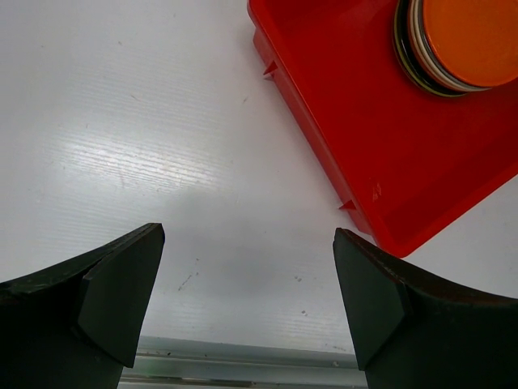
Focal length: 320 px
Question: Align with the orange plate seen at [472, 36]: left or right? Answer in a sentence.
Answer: From the hand's current position, the orange plate seen at [472, 36] is to the right.

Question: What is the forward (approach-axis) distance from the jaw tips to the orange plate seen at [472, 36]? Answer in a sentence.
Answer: Measured along the approach axis, the fingertips are short of the orange plate seen at [472, 36] by 11.0 in.

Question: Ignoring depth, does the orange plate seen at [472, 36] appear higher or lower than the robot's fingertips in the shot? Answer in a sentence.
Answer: In the shot, the orange plate seen at [472, 36] appears higher than the robot's fingertips.

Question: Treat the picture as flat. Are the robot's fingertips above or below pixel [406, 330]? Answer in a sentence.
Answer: The robot's fingertips appear above pixel [406, 330] in the picture.

